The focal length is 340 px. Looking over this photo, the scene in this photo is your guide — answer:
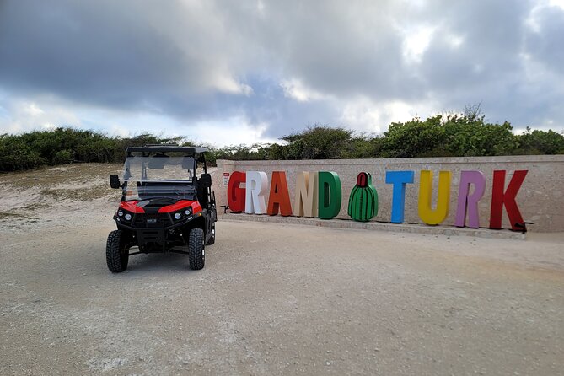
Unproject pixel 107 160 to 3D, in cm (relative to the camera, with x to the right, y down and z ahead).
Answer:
(-1183, -186, 2272)

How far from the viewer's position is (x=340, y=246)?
292 inches

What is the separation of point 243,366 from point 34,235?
8.47m

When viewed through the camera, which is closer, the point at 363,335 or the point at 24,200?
the point at 363,335

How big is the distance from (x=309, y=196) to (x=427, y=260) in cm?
591

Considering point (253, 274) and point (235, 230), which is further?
point (235, 230)

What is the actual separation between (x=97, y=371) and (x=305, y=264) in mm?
3649

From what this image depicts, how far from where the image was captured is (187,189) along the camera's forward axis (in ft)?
19.7

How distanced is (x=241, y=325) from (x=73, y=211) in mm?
12899

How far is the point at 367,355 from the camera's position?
9.65 feet

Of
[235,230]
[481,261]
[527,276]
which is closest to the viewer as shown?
[527,276]

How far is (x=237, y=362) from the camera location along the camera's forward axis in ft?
9.37

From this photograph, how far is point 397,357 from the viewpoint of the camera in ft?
9.50

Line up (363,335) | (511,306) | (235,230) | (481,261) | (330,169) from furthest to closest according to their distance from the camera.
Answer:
(330,169)
(235,230)
(481,261)
(511,306)
(363,335)

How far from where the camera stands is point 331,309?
12.8 ft

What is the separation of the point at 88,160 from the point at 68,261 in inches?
761

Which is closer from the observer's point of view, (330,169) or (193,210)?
(193,210)

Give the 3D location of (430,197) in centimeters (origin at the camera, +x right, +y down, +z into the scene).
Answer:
(447, 29, 1009)

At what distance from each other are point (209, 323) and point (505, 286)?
4.03 meters

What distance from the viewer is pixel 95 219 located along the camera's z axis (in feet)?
38.0

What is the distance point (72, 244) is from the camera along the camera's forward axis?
7.52 metres

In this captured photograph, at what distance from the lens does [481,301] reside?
4.11m

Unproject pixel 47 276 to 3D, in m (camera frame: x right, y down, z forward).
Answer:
(-3.69, 1.39, 5.28)
